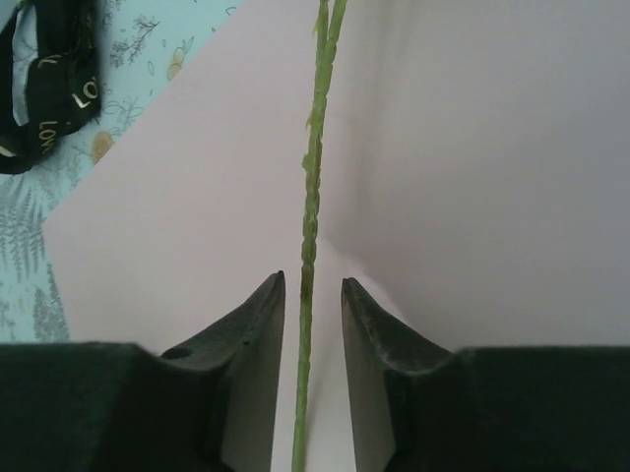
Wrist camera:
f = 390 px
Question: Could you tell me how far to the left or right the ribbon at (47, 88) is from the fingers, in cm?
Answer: Left: 18.0cm.

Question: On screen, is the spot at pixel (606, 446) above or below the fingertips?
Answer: Below.

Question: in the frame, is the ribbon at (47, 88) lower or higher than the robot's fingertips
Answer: Higher.

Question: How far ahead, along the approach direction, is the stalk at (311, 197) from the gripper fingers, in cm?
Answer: Approximately 3.9cm.

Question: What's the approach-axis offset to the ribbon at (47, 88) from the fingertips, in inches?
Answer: Approximately 6.3in.

